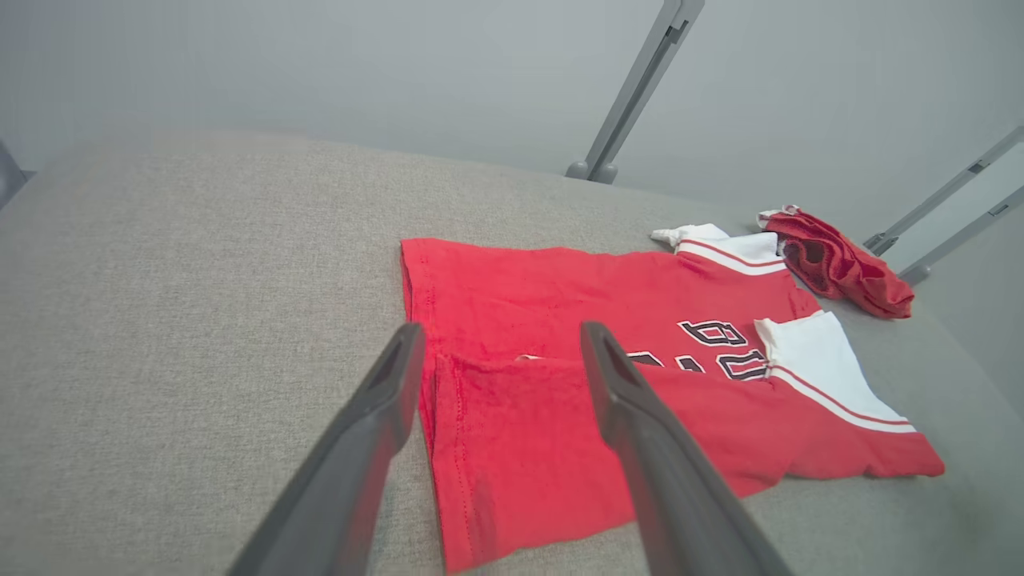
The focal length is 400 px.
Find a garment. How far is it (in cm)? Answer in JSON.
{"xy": [841, 270], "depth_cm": 42.7}
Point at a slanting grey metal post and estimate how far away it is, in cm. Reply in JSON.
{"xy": [674, 22], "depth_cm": 60.3}
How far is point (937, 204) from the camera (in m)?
1.030
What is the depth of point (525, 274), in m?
0.310
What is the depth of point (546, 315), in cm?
29.1
